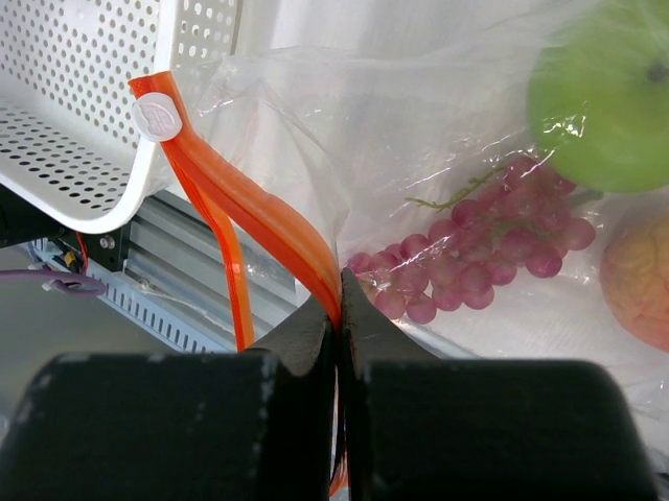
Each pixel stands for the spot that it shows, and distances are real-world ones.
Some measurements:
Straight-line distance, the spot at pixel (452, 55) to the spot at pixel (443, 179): 7 centimetres.
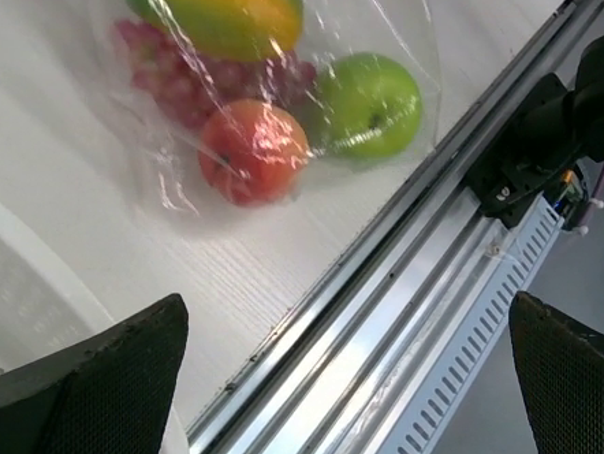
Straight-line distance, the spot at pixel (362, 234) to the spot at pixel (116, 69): 21 centimetres.
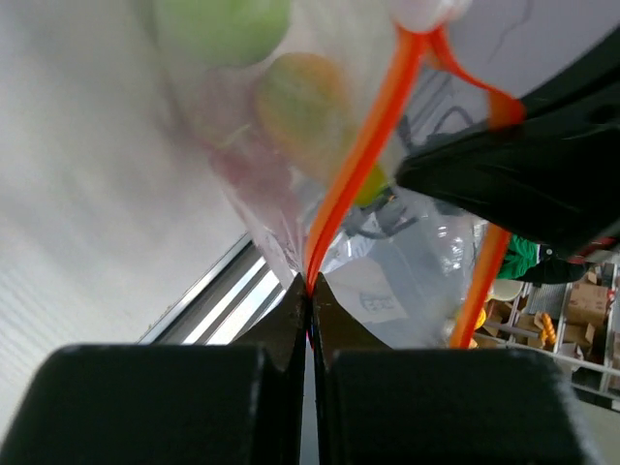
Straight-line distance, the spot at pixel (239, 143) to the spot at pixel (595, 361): 430 centimetres.
